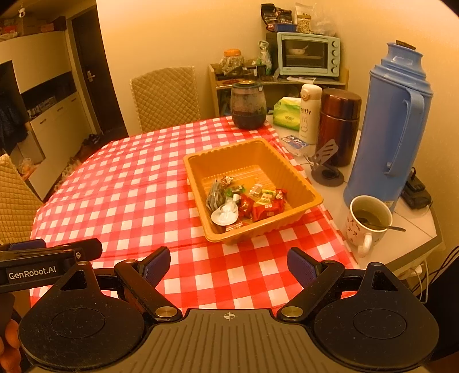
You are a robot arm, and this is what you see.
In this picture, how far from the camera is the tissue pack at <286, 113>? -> about 70.5 cm
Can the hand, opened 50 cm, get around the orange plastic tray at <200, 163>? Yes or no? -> yes
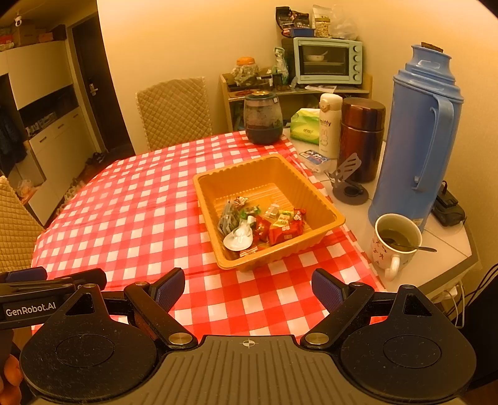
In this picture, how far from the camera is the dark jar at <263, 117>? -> about 67.3 cm
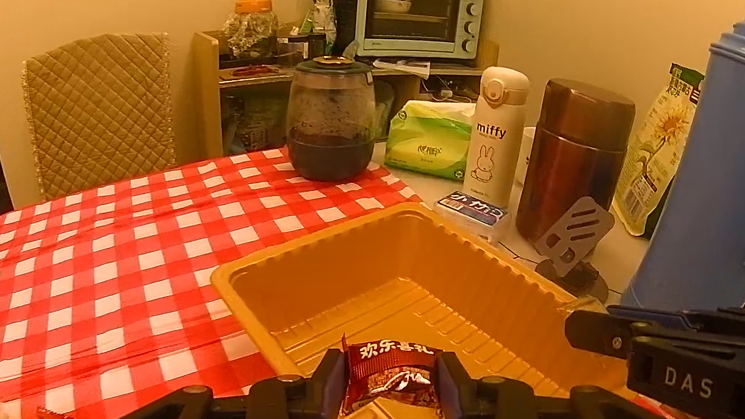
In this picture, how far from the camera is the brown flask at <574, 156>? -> about 43.3 cm
